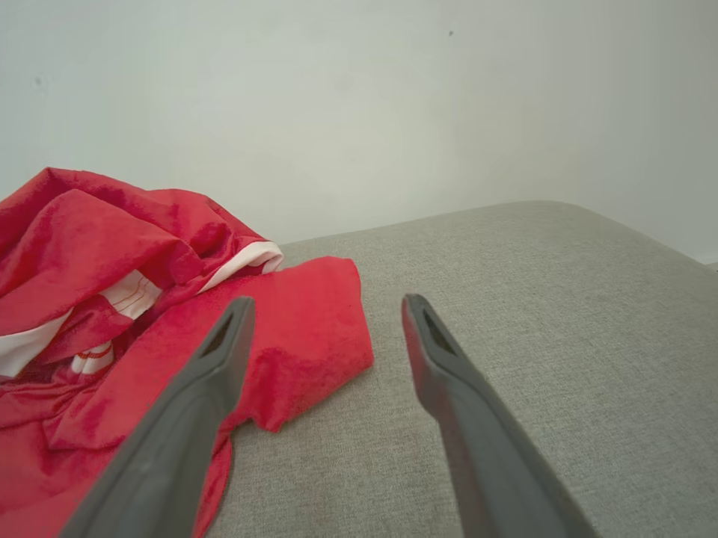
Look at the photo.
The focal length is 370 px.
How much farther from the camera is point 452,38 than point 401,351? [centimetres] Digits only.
28.8
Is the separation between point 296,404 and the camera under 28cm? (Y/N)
Y
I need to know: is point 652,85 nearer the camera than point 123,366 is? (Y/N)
N
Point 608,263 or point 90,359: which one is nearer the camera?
point 90,359
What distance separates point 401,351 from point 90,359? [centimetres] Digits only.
19.7
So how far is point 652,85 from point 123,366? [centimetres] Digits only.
79.0
